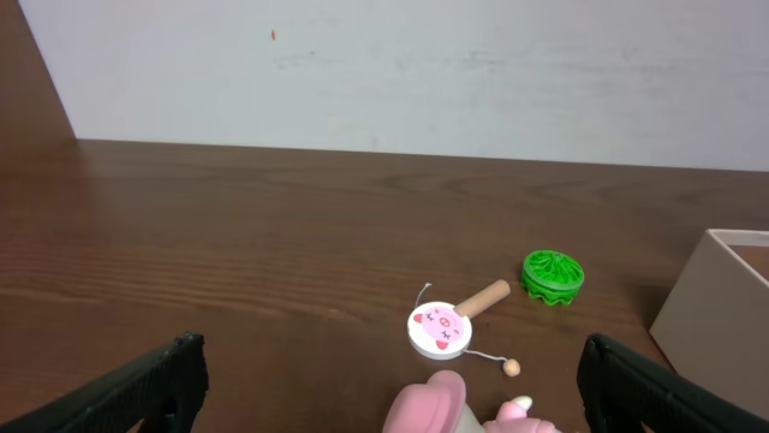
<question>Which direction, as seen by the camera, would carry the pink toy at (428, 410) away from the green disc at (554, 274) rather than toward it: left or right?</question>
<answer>Left.</answer>
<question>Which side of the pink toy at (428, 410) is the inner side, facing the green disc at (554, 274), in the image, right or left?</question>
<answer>Right.</answer>
